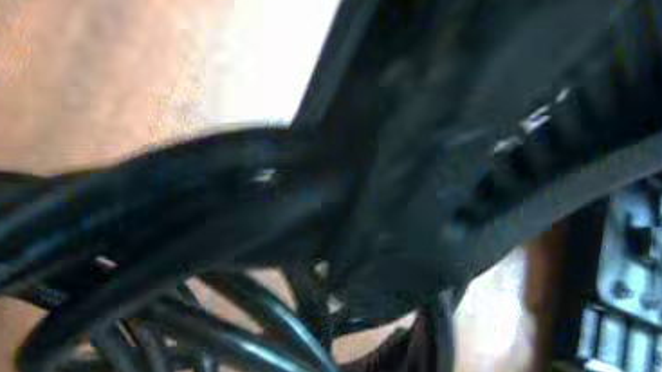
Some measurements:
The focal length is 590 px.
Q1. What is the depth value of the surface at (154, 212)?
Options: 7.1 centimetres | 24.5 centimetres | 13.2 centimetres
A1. 7.1 centimetres

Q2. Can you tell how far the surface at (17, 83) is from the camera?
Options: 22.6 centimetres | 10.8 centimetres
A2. 22.6 centimetres

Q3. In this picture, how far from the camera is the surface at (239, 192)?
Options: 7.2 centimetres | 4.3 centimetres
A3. 7.2 centimetres

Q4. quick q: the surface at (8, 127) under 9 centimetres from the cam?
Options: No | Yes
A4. No

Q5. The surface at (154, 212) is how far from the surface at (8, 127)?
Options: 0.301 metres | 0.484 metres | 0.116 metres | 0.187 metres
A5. 0.187 metres

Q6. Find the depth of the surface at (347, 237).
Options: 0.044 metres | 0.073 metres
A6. 0.073 metres

